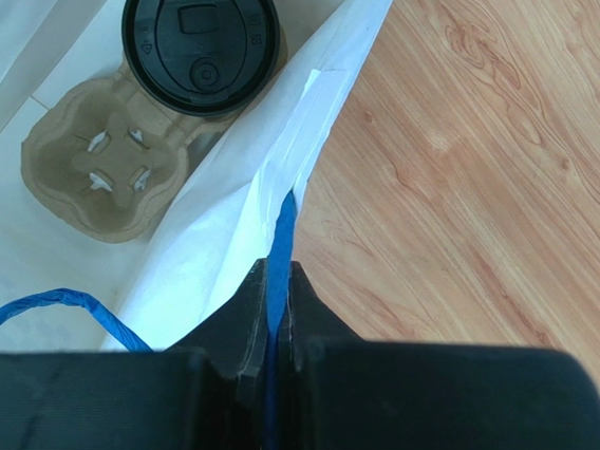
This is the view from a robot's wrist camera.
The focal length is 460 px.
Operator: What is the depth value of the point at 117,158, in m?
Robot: About 0.335 m.
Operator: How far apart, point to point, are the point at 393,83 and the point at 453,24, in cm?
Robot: It's about 6.9 cm.
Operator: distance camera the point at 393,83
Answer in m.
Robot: Depth: 0.383 m.
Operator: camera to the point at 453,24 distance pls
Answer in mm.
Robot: Roughly 381 mm.
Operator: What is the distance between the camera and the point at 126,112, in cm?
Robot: Approximately 32.7 cm.
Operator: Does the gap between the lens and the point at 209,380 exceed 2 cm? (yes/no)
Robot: yes
